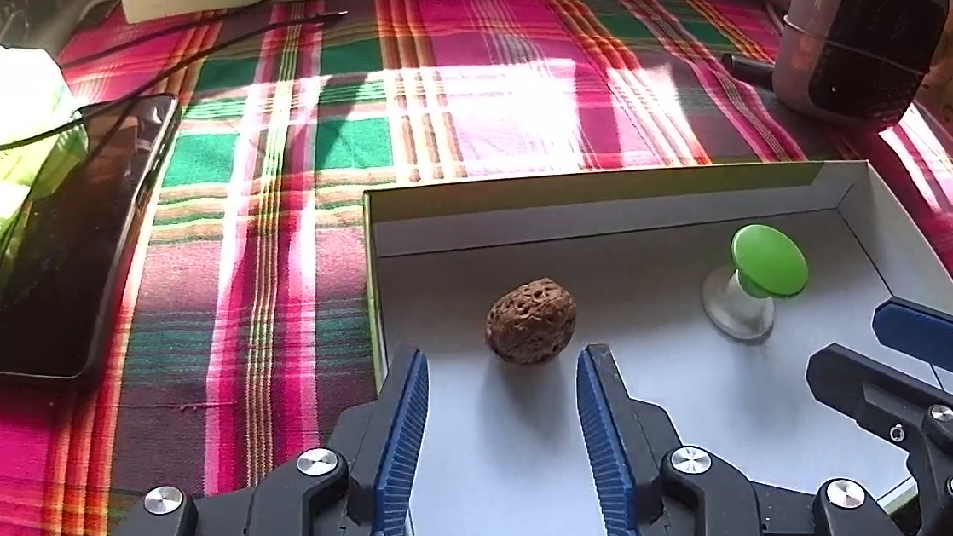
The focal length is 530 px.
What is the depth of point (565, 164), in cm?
24.2
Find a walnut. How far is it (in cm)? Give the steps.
Pixel: (531, 320)
Opposite edges: (499, 356), (565, 289)
Size in pixels = √((565 − 499)² + (356 − 289)²) = 94 px
Actual size ≈ 2.9 cm
Depth = focal length × actual size / size in pixels = 530 × 2.9 / 94 = 16.4 cm
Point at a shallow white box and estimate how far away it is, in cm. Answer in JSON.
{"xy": [854, 193], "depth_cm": 23.1}
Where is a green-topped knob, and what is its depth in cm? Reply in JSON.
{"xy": [766, 262], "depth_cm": 17.3}
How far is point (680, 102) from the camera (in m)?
0.296
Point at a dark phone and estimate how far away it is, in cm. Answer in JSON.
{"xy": [74, 244], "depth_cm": 17.4}
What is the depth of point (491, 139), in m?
0.248
